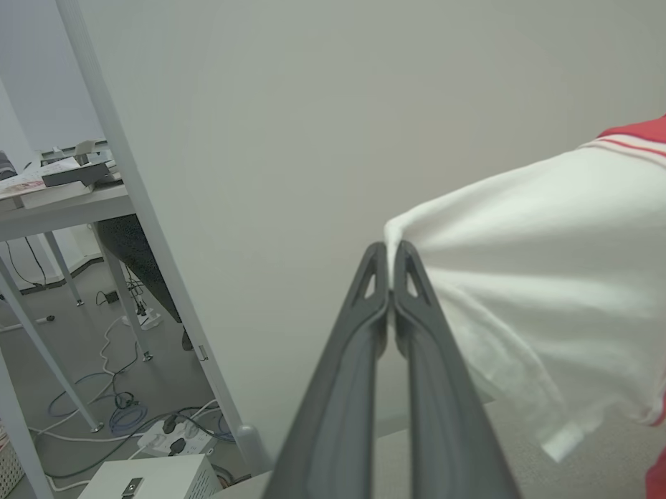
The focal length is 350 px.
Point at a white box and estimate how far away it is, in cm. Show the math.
Location: (148, 478)
Opposite edges: (93, 476), (216, 476)
Apparent size = 216 - 93 = 123 px
True size ≈ 27.2 cm
Distance = focal length * true size / apparent size = 350 * 27.2 / 123 = 77.4 cm
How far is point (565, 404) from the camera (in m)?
0.143
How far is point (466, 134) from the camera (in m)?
0.569
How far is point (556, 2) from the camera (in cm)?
52.1
